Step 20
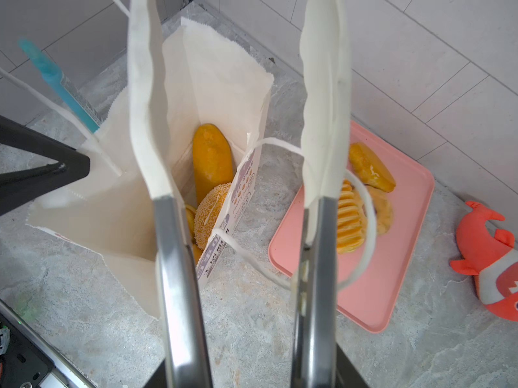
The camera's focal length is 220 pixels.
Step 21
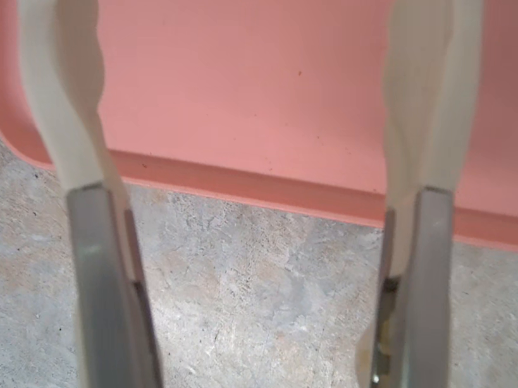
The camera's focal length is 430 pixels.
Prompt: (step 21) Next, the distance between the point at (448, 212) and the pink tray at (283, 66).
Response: 0.121 meters

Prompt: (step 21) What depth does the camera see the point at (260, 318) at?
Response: 0.202 meters

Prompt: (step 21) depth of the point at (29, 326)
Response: 0.233 meters

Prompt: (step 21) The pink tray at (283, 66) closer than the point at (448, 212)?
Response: no

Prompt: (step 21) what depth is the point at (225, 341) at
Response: 0.208 meters

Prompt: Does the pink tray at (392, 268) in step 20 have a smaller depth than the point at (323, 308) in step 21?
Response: no

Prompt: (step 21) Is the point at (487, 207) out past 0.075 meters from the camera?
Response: yes

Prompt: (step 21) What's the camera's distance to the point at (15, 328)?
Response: 0.235 meters

